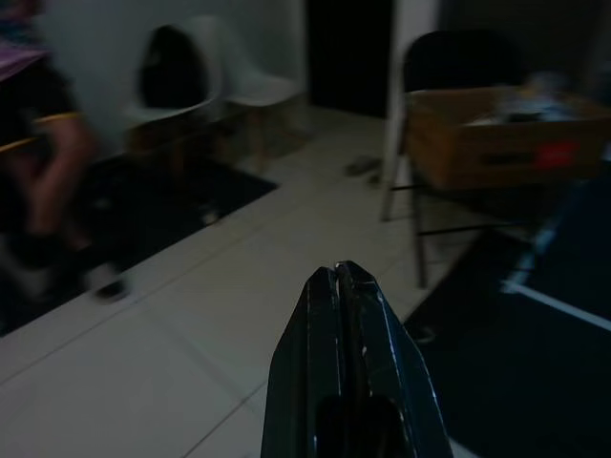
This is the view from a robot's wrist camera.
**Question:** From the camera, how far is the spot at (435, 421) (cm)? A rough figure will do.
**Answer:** Depth: 6cm.

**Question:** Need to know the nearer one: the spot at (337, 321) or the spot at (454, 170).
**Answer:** The nearer one is the spot at (337, 321).

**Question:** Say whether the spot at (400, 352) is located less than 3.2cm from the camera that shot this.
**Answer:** no

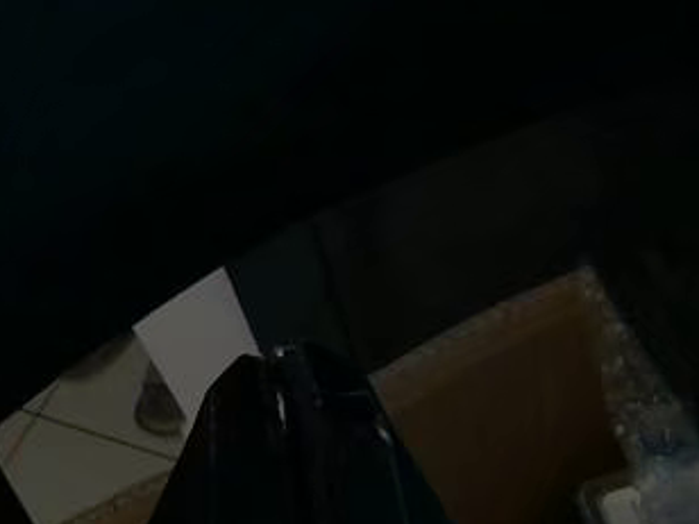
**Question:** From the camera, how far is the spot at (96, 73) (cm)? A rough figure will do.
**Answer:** Depth: 40cm.

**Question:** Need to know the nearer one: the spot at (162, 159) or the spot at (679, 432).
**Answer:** The nearer one is the spot at (679, 432).

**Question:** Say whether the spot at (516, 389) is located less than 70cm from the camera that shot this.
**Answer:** yes

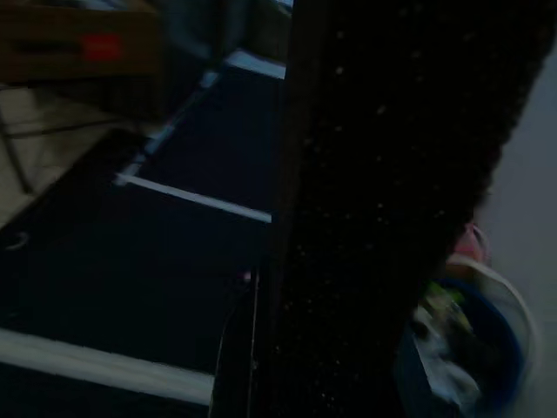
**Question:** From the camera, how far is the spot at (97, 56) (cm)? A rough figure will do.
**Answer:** Depth: 96cm.

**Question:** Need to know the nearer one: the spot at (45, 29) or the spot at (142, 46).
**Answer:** The nearer one is the spot at (45, 29).

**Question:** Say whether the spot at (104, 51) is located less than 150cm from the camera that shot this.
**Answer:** yes

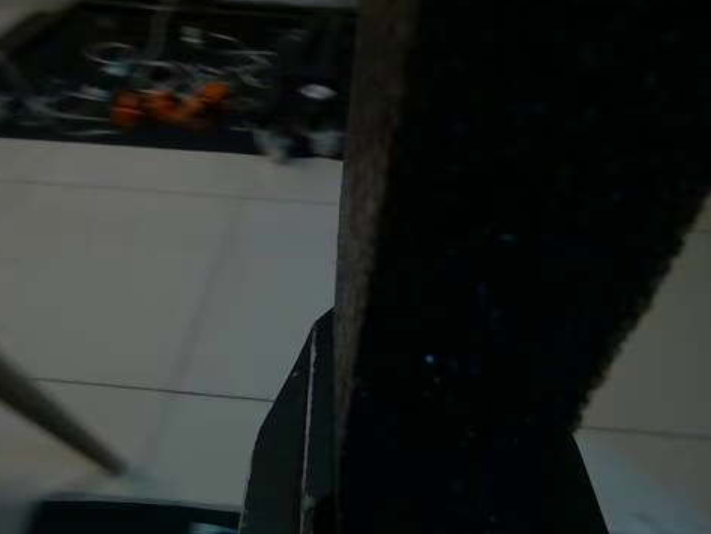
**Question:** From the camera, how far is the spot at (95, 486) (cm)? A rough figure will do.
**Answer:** Depth: 90cm.

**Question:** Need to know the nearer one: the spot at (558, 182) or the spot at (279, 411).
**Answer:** The nearer one is the spot at (558, 182).

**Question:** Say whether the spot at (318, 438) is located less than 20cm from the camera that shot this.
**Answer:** yes

